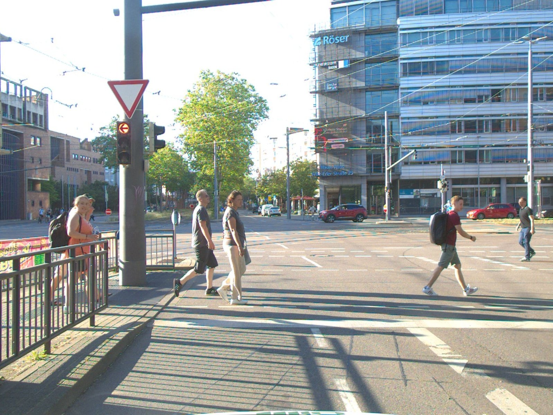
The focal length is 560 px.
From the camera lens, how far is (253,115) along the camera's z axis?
253ft

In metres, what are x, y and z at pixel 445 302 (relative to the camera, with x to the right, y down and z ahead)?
(2.76, 1.48, 9.15)

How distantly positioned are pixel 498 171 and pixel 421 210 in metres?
9.48

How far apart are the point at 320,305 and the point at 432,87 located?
59651 millimetres

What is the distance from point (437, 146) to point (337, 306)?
58.3 m

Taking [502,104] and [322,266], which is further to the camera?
[502,104]

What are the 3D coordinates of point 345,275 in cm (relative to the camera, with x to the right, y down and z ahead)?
(155, 146, 1252)

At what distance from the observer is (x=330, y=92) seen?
224ft

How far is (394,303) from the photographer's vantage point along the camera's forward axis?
29.8 feet

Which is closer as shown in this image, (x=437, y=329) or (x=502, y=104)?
(x=437, y=329)

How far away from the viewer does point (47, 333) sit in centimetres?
537

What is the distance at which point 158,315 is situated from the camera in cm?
796

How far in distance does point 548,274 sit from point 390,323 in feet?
24.3

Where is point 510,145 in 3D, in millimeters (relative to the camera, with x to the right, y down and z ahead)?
(26413, -6642, 63208)

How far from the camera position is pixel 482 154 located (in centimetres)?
6347

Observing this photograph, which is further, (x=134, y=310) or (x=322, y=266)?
(x=322, y=266)

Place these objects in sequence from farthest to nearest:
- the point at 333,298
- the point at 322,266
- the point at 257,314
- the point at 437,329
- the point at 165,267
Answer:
the point at 322,266, the point at 165,267, the point at 333,298, the point at 257,314, the point at 437,329

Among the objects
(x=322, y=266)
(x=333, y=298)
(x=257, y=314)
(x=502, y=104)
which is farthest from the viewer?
(x=502, y=104)

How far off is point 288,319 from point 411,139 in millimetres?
59359

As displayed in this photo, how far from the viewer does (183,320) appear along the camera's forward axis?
7.57 meters

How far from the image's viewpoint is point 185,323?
748cm

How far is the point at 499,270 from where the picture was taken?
1380cm

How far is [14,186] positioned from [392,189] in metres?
53.0
